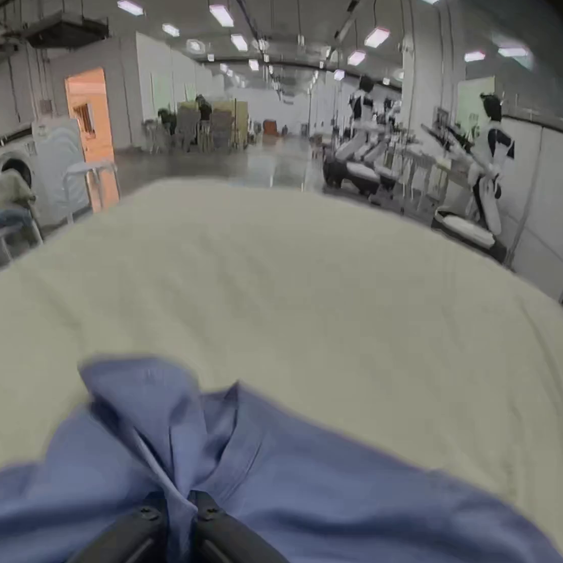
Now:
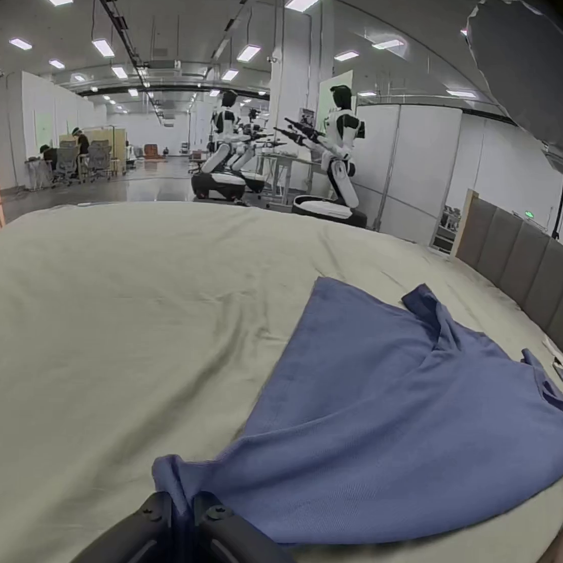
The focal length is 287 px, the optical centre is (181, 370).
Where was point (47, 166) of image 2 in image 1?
[165, 130]
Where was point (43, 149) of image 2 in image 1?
[161, 113]
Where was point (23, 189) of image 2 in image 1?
[139, 151]
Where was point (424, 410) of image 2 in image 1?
out of view
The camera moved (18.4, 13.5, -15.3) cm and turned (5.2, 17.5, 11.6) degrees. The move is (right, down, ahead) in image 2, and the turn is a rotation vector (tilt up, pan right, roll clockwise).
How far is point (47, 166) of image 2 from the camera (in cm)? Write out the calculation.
In image 1: (165, 130)
Lens distortion: too large to triangulate
Depth: about 500.5 cm
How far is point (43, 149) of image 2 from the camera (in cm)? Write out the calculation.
In image 1: (161, 113)
Lens distortion: too large to triangulate
Depth: about 480.1 cm
